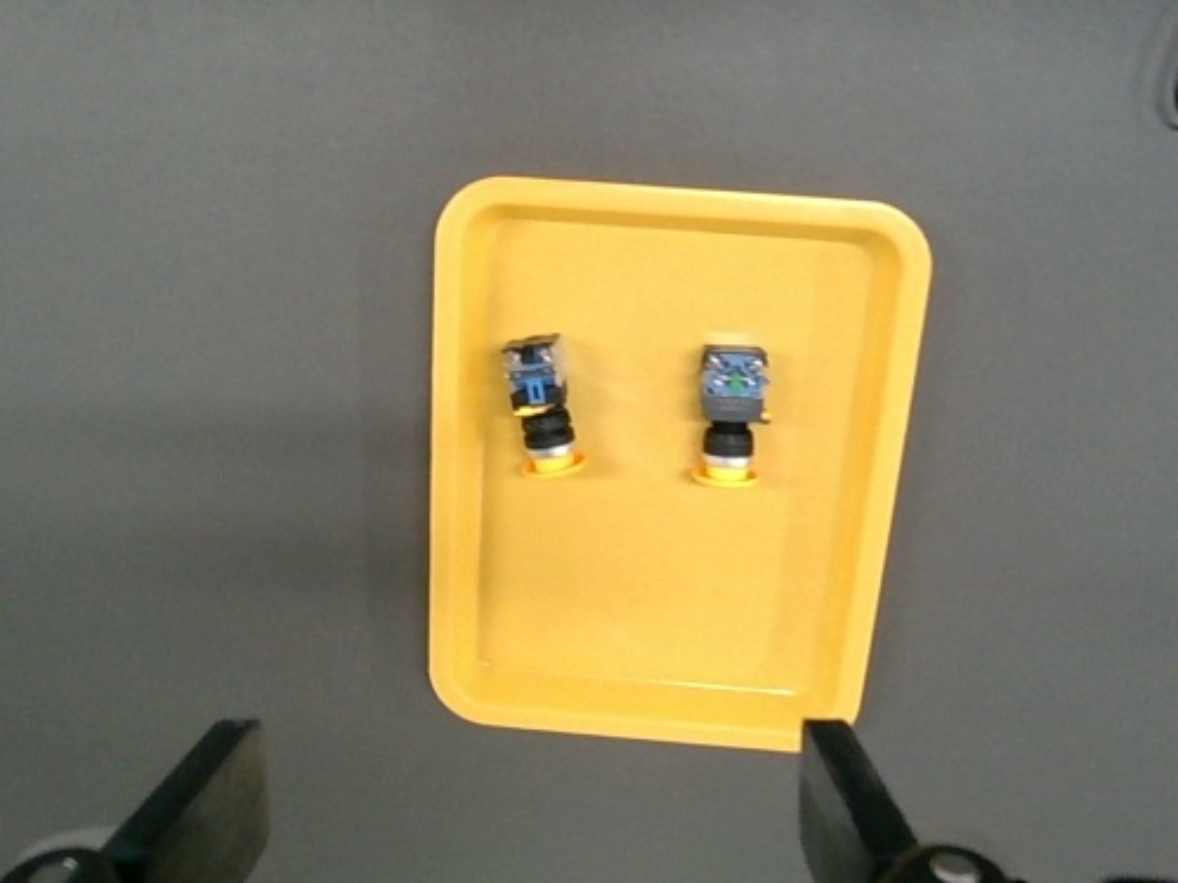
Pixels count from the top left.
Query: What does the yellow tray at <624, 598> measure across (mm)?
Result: 262 millimetres
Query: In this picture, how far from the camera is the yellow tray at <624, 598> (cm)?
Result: 57.1 centimetres
